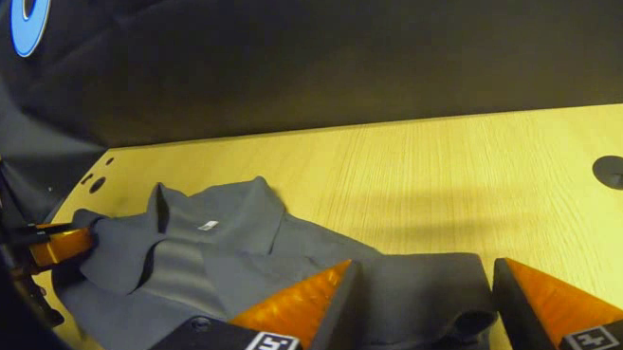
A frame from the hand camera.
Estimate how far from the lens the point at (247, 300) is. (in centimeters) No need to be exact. 22 cm.
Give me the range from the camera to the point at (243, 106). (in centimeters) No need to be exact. 38 cm.
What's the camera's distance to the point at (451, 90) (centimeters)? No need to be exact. 29 cm.
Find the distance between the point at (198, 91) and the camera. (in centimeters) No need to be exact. 37 cm.
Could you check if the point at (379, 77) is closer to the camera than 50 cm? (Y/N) Y.
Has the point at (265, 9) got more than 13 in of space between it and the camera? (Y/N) N.
